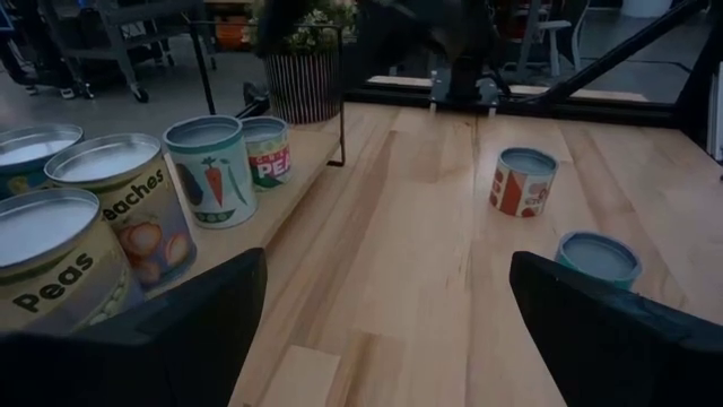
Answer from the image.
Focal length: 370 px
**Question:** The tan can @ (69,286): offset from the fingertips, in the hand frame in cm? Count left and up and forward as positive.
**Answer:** (+16, -4, +6)

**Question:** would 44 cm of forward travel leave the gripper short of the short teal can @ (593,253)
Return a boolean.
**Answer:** false

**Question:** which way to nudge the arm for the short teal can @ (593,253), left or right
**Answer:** right

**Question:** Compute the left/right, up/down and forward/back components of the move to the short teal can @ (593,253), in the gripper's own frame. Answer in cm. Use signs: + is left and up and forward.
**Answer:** (-20, -10, +20)

